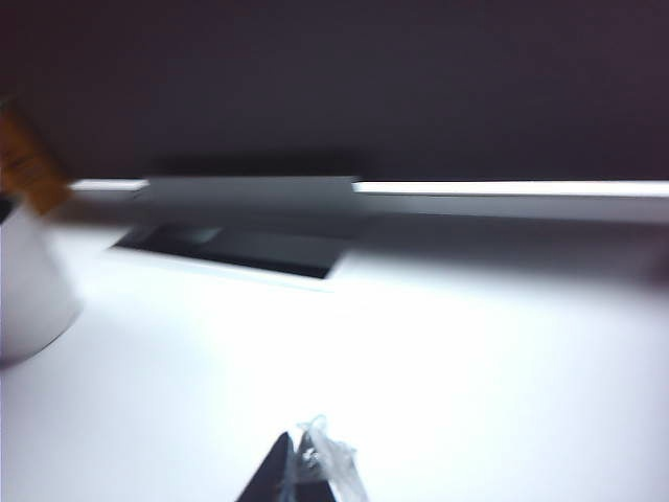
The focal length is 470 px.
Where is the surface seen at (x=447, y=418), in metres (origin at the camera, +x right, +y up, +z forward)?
(0.070, -0.110, 0.310)

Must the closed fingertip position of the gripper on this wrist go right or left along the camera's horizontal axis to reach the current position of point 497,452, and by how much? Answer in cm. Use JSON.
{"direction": "right", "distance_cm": 10.2}

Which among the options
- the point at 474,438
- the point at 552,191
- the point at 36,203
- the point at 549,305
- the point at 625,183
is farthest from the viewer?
the point at 36,203

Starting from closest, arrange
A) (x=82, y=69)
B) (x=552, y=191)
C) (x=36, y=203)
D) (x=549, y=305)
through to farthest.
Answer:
(x=549, y=305), (x=552, y=191), (x=82, y=69), (x=36, y=203)

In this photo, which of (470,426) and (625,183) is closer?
(470,426)

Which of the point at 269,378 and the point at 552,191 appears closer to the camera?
the point at 269,378

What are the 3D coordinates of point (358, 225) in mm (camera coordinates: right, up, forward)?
(19, 27, 522)

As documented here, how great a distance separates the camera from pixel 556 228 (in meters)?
0.419

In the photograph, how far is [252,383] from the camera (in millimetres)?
387

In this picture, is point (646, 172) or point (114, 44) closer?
point (646, 172)

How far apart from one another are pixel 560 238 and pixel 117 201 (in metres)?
0.706

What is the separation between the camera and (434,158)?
18.61 inches

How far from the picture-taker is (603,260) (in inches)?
14.67

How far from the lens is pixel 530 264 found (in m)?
0.396

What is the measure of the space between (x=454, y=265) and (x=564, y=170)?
0.410 ft

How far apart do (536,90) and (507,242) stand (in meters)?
0.128

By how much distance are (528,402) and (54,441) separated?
1.250 feet

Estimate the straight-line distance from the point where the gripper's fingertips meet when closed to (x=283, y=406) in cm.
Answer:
27.7

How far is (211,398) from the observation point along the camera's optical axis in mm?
388

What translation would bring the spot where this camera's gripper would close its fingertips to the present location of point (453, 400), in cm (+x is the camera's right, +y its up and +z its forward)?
(8.4, -6.4, 22.4)

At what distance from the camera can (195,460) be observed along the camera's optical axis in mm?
345

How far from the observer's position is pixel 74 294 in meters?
0.558

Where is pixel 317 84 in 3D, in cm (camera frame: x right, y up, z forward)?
(-2.3, 16.7, 48.0)

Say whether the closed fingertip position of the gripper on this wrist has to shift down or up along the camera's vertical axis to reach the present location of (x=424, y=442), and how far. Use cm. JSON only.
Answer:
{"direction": "down", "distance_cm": 8.5}

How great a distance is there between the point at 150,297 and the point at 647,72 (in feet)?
1.676

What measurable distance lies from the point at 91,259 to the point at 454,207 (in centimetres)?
50.0

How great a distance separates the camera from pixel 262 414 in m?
0.358
